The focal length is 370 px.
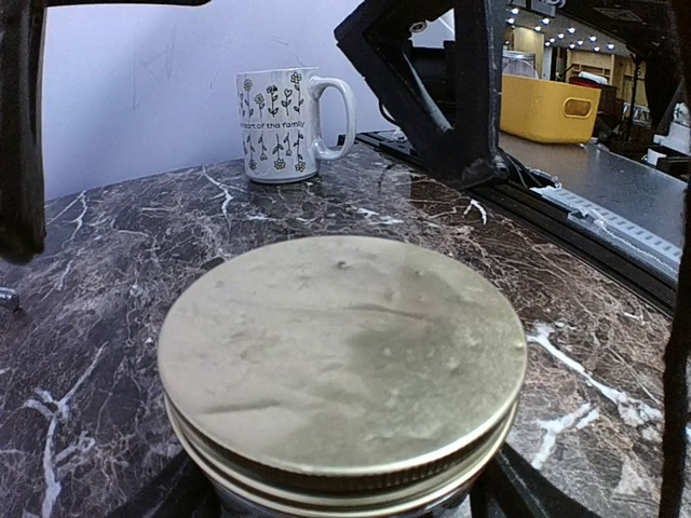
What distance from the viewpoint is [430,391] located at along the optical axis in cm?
6.1

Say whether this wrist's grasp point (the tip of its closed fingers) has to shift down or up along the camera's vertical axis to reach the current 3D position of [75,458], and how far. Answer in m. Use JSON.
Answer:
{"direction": "down", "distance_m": 0.025}

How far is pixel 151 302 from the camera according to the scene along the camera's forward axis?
20.1 cm

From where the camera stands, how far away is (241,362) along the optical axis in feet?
0.220

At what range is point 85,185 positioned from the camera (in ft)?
1.572

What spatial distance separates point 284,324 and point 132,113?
541mm

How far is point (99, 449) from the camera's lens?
0.372 feet

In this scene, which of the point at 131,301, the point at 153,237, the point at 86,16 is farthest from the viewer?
the point at 86,16

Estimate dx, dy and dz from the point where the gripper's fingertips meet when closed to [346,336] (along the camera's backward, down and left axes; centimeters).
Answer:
(1.8, -3.9, 0.1)

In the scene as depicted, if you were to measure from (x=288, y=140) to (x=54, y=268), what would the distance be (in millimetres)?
248

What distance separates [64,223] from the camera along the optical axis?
320 millimetres

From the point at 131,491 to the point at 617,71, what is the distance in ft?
19.040

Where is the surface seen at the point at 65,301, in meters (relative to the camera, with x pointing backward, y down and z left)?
(-0.200, 0.027, 0.180)

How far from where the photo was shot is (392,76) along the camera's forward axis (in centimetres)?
10.1

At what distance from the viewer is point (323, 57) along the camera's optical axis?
536 mm

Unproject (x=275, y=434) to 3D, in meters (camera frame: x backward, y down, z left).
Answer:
(-0.053, 0.027, 0.009)

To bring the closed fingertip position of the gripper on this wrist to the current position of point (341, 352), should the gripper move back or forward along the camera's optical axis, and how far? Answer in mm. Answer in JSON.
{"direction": "back", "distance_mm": 22}

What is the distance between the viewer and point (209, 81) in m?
0.491

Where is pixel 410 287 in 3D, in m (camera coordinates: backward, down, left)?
(-0.089, 0.007, -0.018)

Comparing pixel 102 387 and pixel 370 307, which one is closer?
pixel 370 307

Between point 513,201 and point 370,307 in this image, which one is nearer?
point 370,307

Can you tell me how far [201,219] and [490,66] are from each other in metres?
0.280

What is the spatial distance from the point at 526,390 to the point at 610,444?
46 mm

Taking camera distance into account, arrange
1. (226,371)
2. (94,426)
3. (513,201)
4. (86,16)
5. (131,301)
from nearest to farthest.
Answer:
(226,371)
(94,426)
(131,301)
(513,201)
(86,16)

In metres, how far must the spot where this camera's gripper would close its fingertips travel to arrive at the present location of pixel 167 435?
0.077

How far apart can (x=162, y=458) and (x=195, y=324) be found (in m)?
0.079

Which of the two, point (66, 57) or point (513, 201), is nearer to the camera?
point (513, 201)
